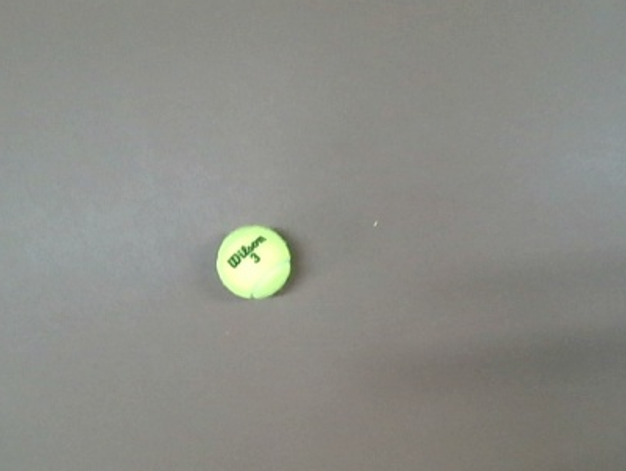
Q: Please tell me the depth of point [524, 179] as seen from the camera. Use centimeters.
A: 60.4 centimetres.
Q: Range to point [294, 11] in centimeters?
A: 61.6 centimetres.
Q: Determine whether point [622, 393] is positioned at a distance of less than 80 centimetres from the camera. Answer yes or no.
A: Yes.
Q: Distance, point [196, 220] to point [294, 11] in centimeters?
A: 22.5 centimetres.
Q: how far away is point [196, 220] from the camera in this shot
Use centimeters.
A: 61.7 centimetres.
